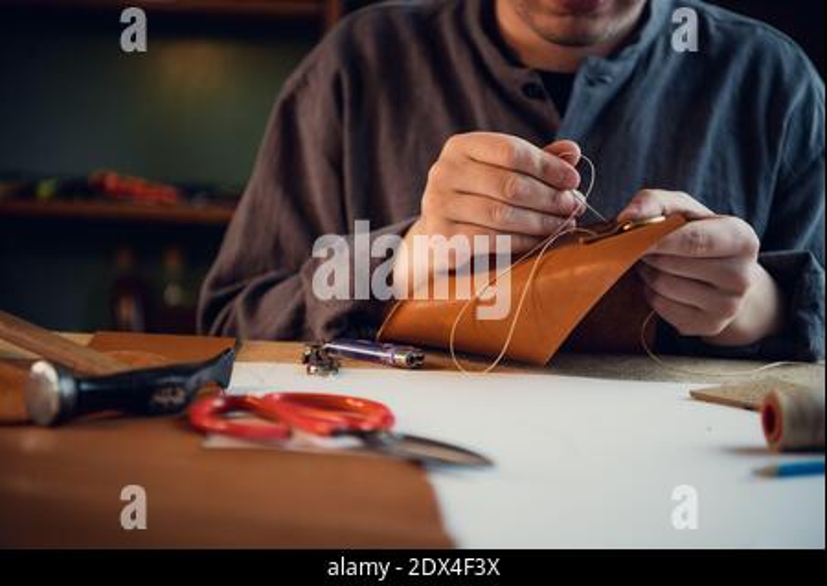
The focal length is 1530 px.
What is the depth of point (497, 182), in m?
1.087
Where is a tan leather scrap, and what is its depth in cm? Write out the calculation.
Pixel: (550, 300)
Opposite edges: (377, 337), (682, 223)
Span in the image = sqrt((682 - 377)^2 + (337 - 223)^2) = 326 px
Real span ≈ 23.5 cm
Distance = focal length * real span / span in the image = 1530 * 23.5 / 326 = 110.3 cm
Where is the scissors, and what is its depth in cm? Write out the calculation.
Pixel: (322, 423)
Opposite edges: (193, 405), (491, 463)
Span in the image = sqrt((491 - 193)^2 + (463 - 405)^2) = 304 px
Real span ≈ 18.3 cm
Distance = focal length * real span / span in the image = 1530 * 18.3 / 304 = 92.1 cm
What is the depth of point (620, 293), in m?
1.153
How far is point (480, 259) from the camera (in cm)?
113.5
